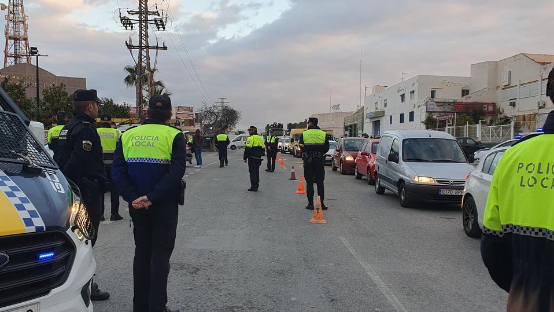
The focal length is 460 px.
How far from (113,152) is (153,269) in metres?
5.28

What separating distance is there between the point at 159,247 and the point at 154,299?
0.47 metres

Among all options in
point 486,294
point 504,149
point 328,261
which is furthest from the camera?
point 504,149

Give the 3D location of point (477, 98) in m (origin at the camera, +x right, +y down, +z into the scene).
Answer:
(20.01, -5.68, 46.74)

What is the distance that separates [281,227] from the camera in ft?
27.8

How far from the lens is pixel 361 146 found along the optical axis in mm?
20784

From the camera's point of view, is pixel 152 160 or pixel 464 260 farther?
pixel 464 260

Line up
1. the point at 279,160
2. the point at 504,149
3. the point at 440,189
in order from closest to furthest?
the point at 504,149
the point at 440,189
the point at 279,160

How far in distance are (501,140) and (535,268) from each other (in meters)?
33.8

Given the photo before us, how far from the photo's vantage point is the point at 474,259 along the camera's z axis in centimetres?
659

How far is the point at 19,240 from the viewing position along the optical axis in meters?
2.63

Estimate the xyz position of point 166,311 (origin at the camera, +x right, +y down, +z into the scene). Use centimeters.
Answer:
(-101, 142, 412)

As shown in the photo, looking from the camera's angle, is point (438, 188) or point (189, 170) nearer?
point (438, 188)

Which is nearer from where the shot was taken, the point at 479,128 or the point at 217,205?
the point at 217,205

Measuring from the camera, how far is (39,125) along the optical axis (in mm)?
10570

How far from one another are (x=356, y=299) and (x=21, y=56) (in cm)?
8815

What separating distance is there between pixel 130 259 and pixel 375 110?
206 ft

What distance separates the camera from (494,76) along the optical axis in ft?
156

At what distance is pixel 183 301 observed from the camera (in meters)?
4.60

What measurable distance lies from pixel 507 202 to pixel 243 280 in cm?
379

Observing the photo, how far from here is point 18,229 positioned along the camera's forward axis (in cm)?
262

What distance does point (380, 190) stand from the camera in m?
13.5

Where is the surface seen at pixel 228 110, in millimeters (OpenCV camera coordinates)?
(-7046, -6539, 66592)
